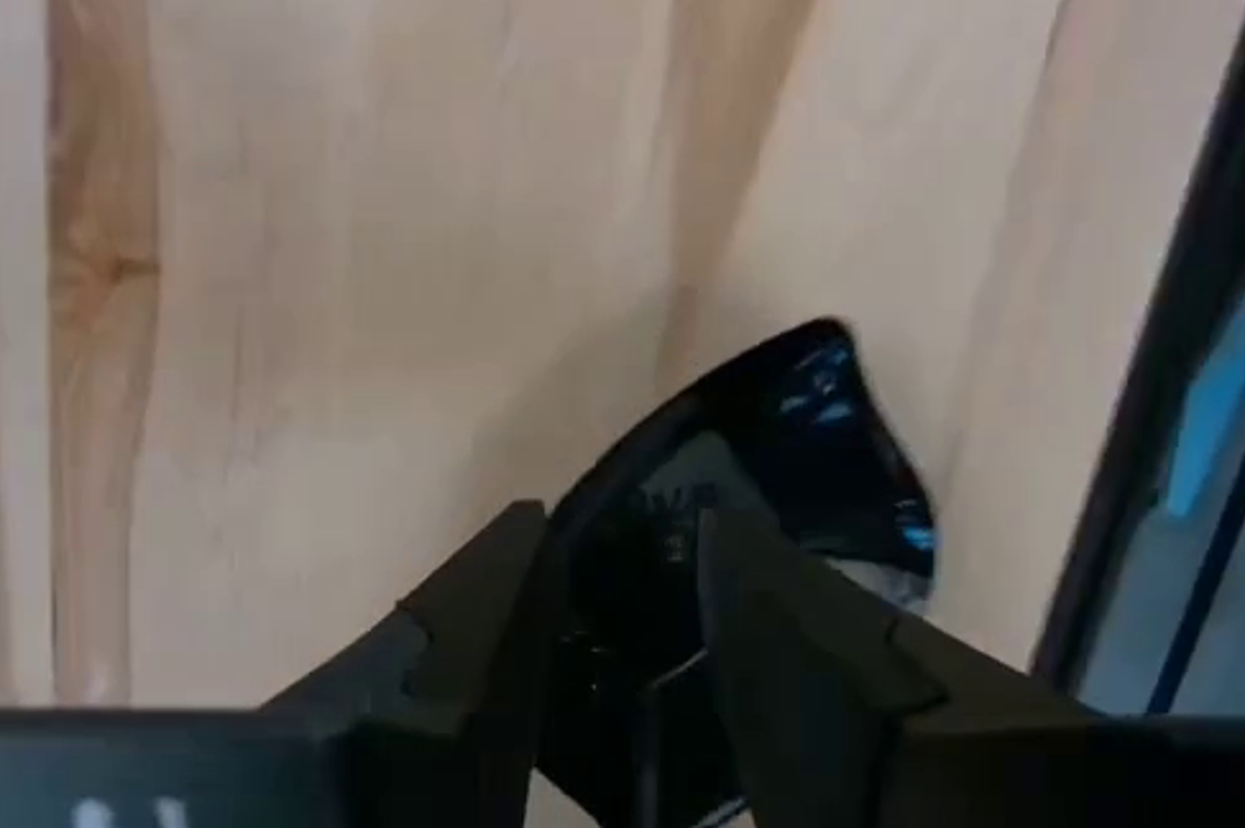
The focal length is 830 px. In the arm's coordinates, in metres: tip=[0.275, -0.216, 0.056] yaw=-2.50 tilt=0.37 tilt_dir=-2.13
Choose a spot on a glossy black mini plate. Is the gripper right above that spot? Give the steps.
Glossy black mini plate: at (806, 435)
Where the gripper would land: (522, 447)
Gap right in the image: about 0.050 m
Gap up in the image: about 0.003 m
Image right, in the arm's axes = (cos(yaw), sin(yaw)) = (cos(-2.50), sin(-2.50)) = (-0.801, -0.598)
Image up, in the arm's axes = (-sin(yaw), cos(yaw)) = (0.598, -0.801)
Move = gap right * image right + gap up * image up = 0.050 * (-0.801, -0.598) + 0.003 * (0.598, -0.801) = (-0.038, -0.032) m
Target = tip + move = (0.275, -0.216) + (-0.038, -0.032) = (0.237, -0.248) m
Length of the move = sqrt((-0.038)^2 + (-0.032)^2) = 0.050 m
Lined up (within 0.02 m)? 0.050 >= 0.02, so no
